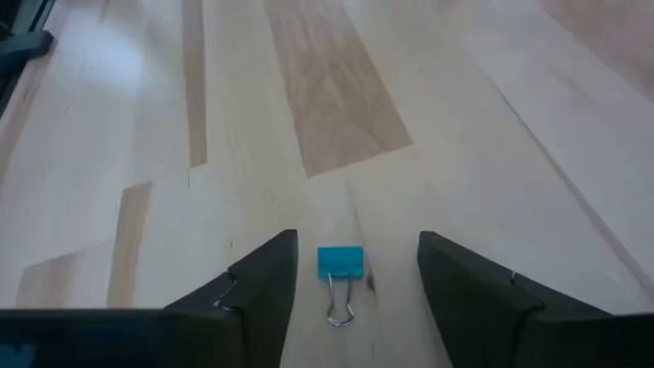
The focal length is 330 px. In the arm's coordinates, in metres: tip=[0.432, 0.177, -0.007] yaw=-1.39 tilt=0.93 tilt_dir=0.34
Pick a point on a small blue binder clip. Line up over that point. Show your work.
Small blue binder clip: pixel (339, 263)
Spot straight below the gripper: (362, 248)
Gap right in the image ≈ -0.008 m
Gap up in the image ≈ -0.005 m
Image right, in the arm's axes = (cos(yaw), sin(yaw)) = (cos(-1.39), sin(-1.39)) = (0.180, -0.984)
Image up, in the arm's axes = (-sin(yaw), cos(yaw)) = (0.984, 0.180)
Move = gap right * image right + gap up * image up = -0.008 * (0.180, -0.984) + (-0.005) * (0.984, 0.180) = (-0.006, 0.007) m
New position = tip + move = (0.432, 0.177) + (-0.006, 0.007) = (0.426, 0.184) m
Distance to move = sqrt((-0.006)^2 + 0.007^2) = 0.009 m
Lined up before the move (within 0.02 m)? 0.009 < 0.02, so yes
